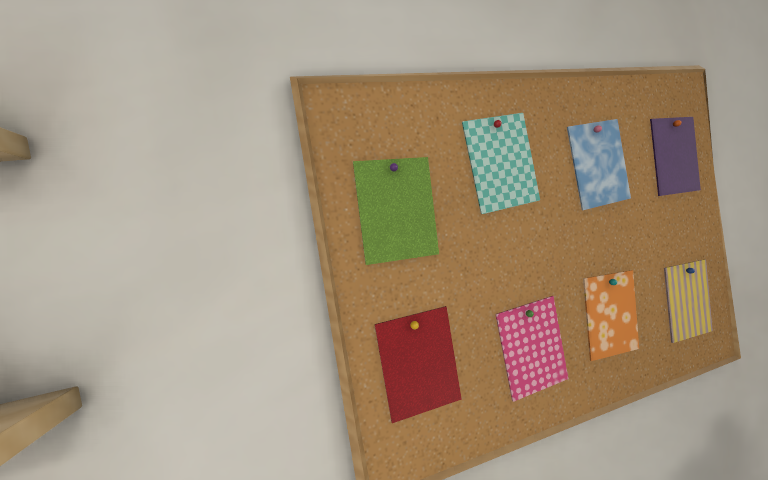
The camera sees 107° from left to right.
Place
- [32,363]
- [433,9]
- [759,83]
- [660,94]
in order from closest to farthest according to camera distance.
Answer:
[32,363] < [433,9] < [660,94] < [759,83]

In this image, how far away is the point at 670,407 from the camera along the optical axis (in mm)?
433

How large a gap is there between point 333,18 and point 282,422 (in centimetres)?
43.1

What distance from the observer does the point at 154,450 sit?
0.268 m

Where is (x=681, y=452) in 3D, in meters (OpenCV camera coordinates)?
(0.456, 0.326, 0.439)

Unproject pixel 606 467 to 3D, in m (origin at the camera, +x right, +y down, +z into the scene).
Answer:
(0.312, 0.319, 0.402)

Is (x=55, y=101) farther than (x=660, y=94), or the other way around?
(x=660, y=94)

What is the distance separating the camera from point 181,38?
27.4cm

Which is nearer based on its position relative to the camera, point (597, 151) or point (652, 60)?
point (597, 151)

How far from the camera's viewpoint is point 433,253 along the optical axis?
1.059 ft

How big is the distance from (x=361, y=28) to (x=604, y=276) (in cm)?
43.3

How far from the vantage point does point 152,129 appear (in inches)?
10.56

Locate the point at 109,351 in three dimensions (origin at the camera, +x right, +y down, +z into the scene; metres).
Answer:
(-0.249, 0.101, 0.259)

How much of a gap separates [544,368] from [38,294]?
1.721 feet

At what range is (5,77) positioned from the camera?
0.242 metres

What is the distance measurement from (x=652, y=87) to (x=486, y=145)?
291 millimetres

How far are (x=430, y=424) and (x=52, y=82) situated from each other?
1.613ft

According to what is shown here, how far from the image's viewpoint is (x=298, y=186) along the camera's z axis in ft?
0.986

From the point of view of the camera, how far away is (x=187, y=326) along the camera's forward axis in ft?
0.902

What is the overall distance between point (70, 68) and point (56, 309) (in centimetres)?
21.2

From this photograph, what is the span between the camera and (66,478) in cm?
25.1

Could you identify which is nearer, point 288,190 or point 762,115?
point 288,190

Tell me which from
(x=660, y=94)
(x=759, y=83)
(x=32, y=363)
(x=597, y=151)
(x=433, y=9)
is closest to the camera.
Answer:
(x=32, y=363)
